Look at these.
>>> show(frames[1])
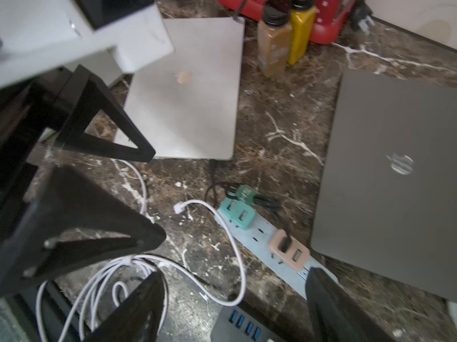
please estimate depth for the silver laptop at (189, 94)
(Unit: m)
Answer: Approximately 0.357 m.
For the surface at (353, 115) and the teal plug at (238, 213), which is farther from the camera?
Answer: The surface at (353, 115), I'd say.
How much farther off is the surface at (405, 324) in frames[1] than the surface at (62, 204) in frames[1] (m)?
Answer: Just about 0.157 m.
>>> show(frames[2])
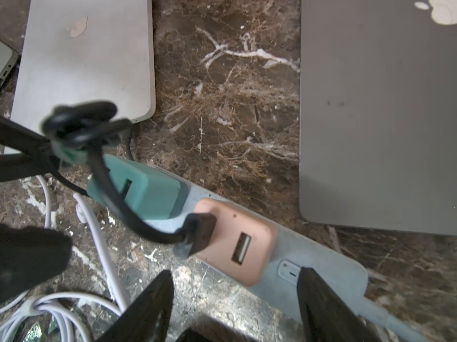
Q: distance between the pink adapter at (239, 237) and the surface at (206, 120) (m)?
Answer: Just about 0.129 m.
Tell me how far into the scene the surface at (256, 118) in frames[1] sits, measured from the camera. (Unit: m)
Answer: Looks like 0.343 m.
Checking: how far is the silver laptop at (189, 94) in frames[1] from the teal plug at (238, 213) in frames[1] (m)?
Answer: Just about 0.238 m.
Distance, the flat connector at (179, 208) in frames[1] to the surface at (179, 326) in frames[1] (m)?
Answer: Best guess: 0.147 m.
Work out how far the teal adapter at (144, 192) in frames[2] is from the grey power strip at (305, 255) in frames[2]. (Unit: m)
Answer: Around 0.102 m, point to point.
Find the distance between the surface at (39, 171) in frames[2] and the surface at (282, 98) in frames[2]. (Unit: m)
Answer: Approximately 0.177 m.
